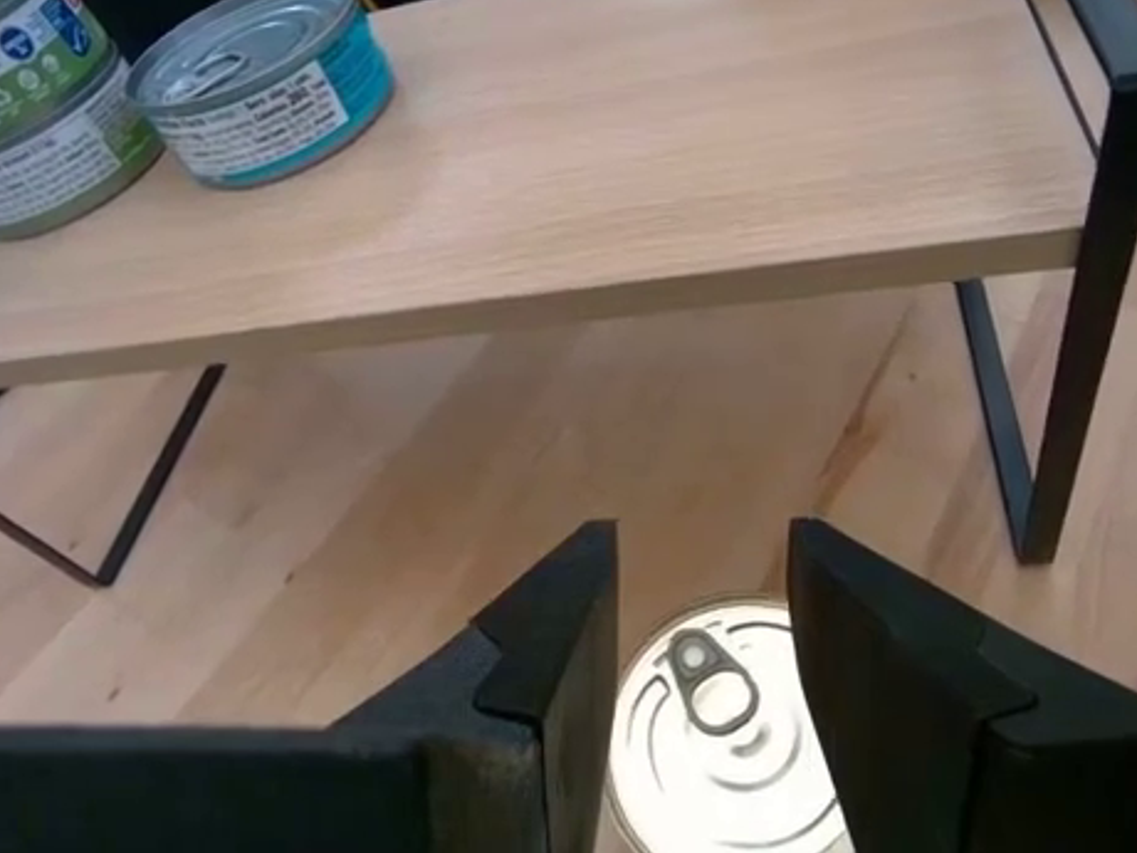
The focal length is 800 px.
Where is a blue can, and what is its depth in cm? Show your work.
Position in the image: (260, 82)
Endpoints: (161, 136), (369, 32)
Apparent size = sqrt((369 - 161)^2 + (136 - 32)^2) = 233 px
Physical size ≈ 7.4 cm
Depth = focal length * physical size / apparent size = 800 * 7.4 / 233 = 25.4 cm
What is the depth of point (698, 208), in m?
0.20
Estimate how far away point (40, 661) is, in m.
0.36
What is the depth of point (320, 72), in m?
0.25
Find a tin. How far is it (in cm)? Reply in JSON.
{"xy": [722, 792], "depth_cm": 21.5}
